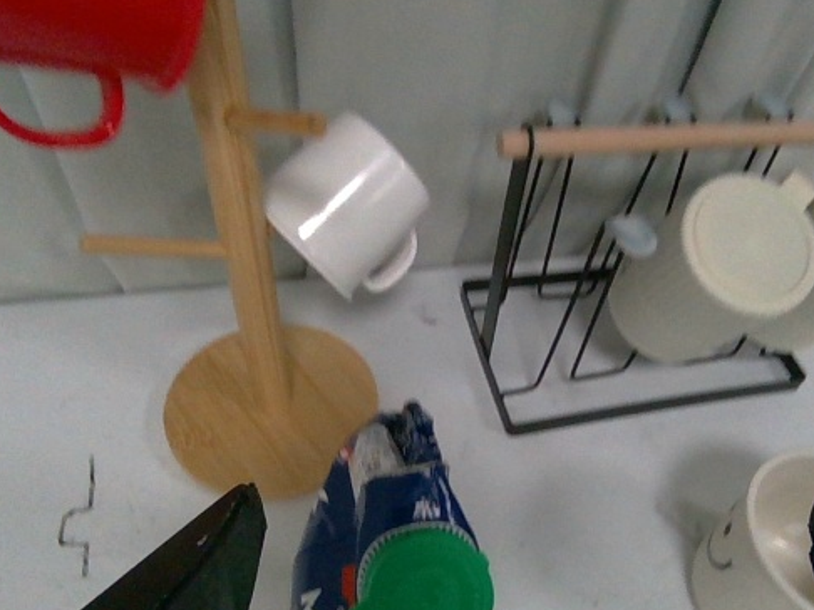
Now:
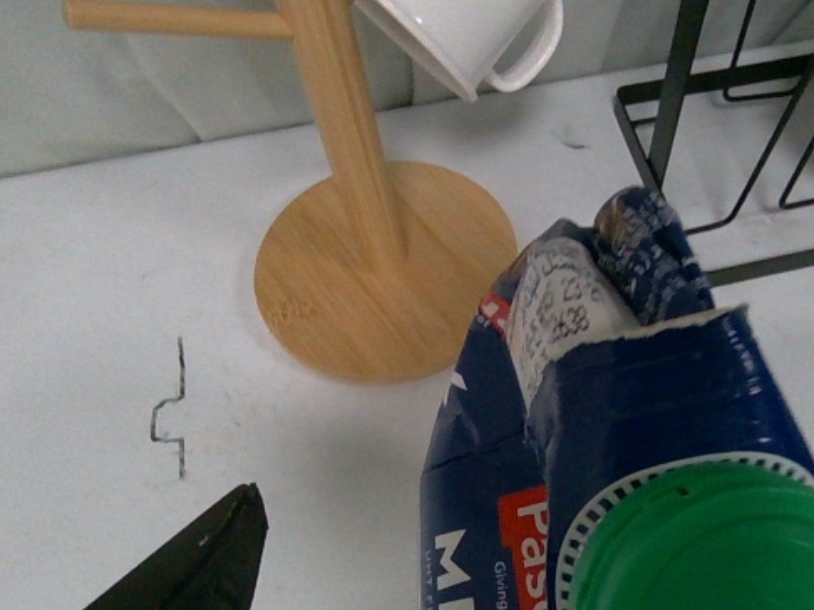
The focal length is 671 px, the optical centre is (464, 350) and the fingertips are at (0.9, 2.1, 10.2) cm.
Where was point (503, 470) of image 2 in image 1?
[345, 551]
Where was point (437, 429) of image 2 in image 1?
[308, 529]
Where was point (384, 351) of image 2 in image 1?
[267, 474]
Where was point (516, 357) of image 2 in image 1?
[353, 482]
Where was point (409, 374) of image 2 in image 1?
[286, 493]
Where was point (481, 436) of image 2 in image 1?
[335, 531]
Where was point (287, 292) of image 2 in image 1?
[190, 424]
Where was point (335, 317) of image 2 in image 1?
[230, 446]
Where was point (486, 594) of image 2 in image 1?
out of view
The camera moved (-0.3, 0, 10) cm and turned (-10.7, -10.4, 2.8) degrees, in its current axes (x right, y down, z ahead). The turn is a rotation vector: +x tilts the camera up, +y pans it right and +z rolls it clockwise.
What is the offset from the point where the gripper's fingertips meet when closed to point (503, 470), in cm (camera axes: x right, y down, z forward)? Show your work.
Match in image 1: (345, 551)
Lens distortion: small
With the camera's turn undone = (345, 551) rotated by (10.7, 10.4, -2.8) degrees = (477, 420)
Disparity in y = 420 - 470 = -50 px
Pixels from centre = 420 - 350 = 70 px
Depth = (focal length * move down - pixels from centre * move ahead) / disparity = (671 * 0 - 70 * 10) / (-50) = (0 - 700) / (-50) = -700 / (-50) = 14.0 cm
Right of the camera = (x - centre x) * depth / focal length = (503 - 464) * 14.0 / 671 = 0.8 cm
Down from the camera = (y - centre y) * depth / focal length = (470 - 350) * 14.0 / 671 = 2.5 cm
From the fingertips = (right, down, depth) - fingertips = (0.8, 2.5, 14.0) - (0.9, 2.1, 10.2) = (-0.1, 0.4, 3.8) cm
Would closing now pinch that exact spot? no
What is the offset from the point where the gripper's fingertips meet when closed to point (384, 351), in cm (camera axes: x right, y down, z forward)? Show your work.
Match in image 1: (267, 474)
Lens distortion: small
With the camera's turn undone = (267, 474) rotated by (10.7, 10.4, -2.8) degrees = (399, 351)
Disparity in x = 399 - 384 = 15 px
Pixels from centre = 399 - 464 = -65 px
Depth = (focal length * move right - pixels from centre * move ahead) / disparity = (671 * (-0.3) - (-65) * 10) / 15 = (-201.3 - (-650)) / 15 = 448.7 / 15 = 29.9 cm
Right of the camera = (x - centre x) * depth / focal length = (384 - 464) * 29.9 / 671 = -3.6 cm
Down from the camera = (y - centre y) * depth / focal length = (351 - 350) * 29.9 / 671 = 0.0 cm
From the fingertips = (right, down, depth) - fingertips = (-3.6, 0.0, 29.9) - (0.9, 2.1, 10.2) = (-4.5, -2.1, 19.7) cm
Would closing now pinch that exact spot? no
